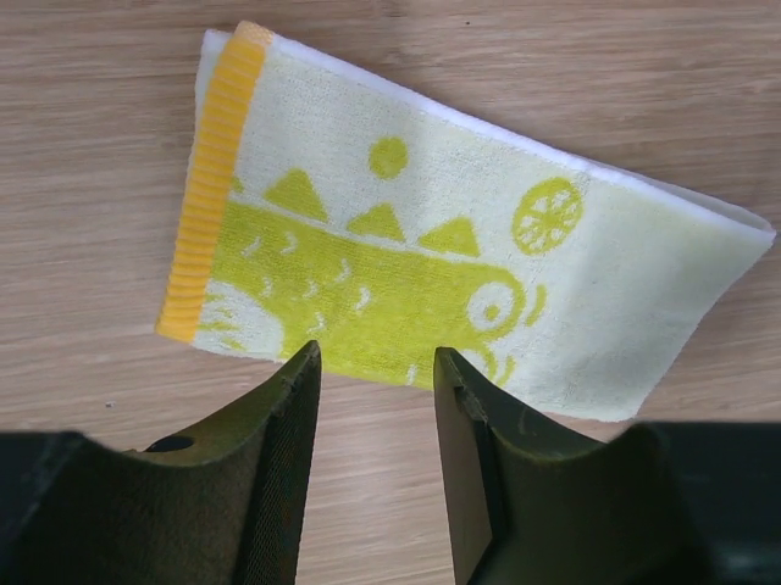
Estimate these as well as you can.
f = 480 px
| end effector to the yellow-print towel near (361, 218) axial | 6 cm. |
